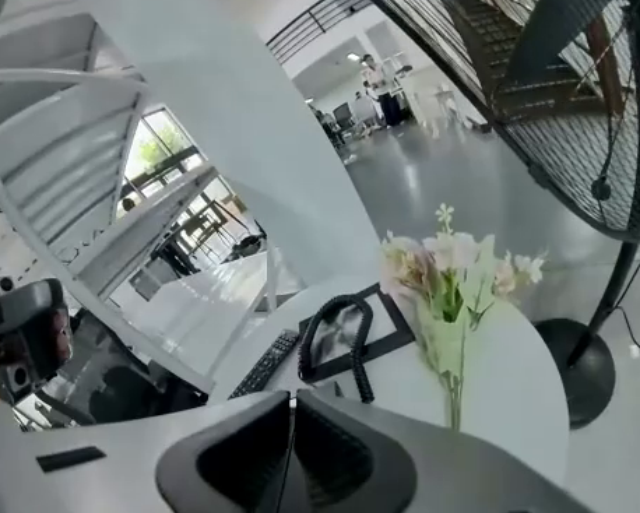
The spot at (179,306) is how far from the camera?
100.6 centimetres
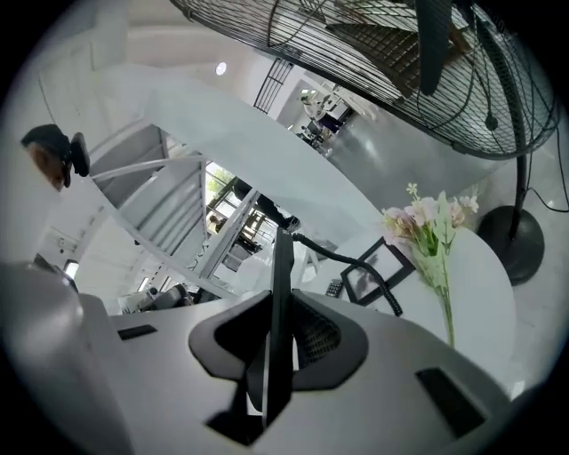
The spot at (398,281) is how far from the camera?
20.4 centimetres
